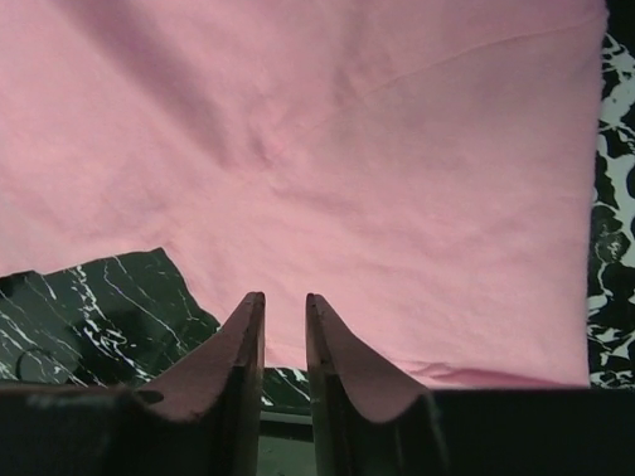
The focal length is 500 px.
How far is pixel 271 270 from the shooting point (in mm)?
245

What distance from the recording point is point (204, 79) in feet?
0.60

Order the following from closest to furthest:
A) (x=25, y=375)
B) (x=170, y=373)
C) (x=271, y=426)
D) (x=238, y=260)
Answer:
(x=170, y=373) < (x=238, y=260) < (x=271, y=426) < (x=25, y=375)

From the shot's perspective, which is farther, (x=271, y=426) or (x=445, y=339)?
(x=271, y=426)

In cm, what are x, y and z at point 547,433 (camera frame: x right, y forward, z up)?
(1.5, 3.3, -1.3)

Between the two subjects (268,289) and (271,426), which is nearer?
(268,289)

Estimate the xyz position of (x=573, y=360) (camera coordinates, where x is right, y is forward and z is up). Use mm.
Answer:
(109, 214, -52)

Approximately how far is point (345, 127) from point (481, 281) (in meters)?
0.08

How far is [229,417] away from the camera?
0.06 metres

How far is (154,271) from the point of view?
0.935ft

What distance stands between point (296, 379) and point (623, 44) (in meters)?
0.25

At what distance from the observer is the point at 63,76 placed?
206 mm

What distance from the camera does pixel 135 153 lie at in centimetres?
22.3

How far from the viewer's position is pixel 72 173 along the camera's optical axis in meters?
0.25

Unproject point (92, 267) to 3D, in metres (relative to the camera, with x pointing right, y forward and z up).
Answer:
(-0.145, 0.309, -0.019)

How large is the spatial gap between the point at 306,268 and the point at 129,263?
0.12 meters

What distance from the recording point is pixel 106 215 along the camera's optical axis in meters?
0.26

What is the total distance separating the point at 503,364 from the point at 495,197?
9.7 centimetres

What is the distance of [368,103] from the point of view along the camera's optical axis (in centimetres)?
16.7

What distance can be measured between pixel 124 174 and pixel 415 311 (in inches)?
6.04

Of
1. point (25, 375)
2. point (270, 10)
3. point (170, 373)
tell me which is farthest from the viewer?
point (25, 375)

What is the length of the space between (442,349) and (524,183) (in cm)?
10.3

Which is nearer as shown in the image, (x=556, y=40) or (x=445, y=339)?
(x=556, y=40)
